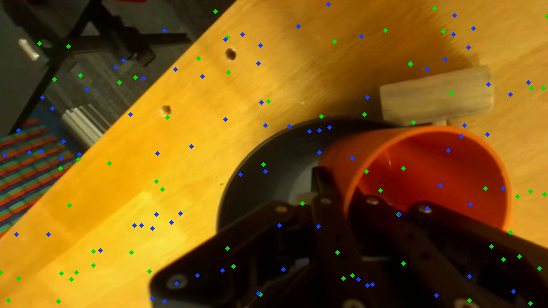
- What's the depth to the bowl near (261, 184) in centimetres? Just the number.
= 24.3
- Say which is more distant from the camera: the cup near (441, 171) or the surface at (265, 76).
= surface at (265, 76)
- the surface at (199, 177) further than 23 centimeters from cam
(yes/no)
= Yes
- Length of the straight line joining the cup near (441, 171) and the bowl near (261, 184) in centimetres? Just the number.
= 12.4
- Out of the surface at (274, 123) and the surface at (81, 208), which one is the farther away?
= surface at (81, 208)
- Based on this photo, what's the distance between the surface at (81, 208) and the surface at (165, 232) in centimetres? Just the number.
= 11.3
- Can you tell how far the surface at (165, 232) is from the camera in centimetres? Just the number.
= 34.7
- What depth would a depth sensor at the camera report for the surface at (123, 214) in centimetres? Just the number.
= 35.5
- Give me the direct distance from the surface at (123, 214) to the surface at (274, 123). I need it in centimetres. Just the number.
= 21.6
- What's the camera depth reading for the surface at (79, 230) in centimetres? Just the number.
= 38.7
